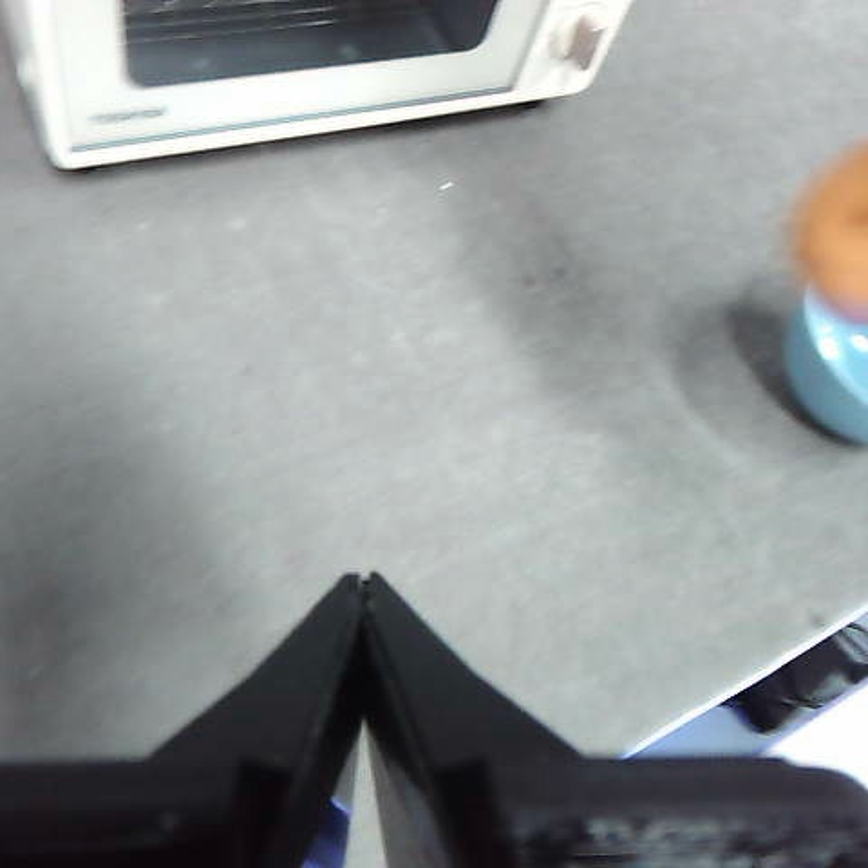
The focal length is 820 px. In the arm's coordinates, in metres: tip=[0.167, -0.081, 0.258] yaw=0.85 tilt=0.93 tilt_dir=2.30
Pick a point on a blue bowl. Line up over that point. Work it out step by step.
Blue bowl: at (856, 389)
Going straight down, the gripper lands at: (261, 835)
Gap right in the picture ≈ 0.307 m
Gap up in the picture ≈ 0.220 m
Picture right, in the arm's axes = (cos(yaw), sin(yaw)) = (cos(0.85), sin(0.85)) = (0.660, 0.751)
Picture up, in the arm's axes = (-sin(yaw), cos(yaw)) = (-0.751, 0.660)
Move = gap right * picture right + gap up * picture up = 0.307 * (0.660, 0.751) + 0.220 * (-0.751, 0.660) = (0.037, 0.376) m
New position = tip + move = (0.167, -0.081) + (0.037, 0.376) = (0.204, 0.295) m
Length of the move = sqrt(0.037^2 + 0.376^2) = 0.378 m
Lined up to begin with (within 0.02 m)? 0.378 >= 0.02, so no
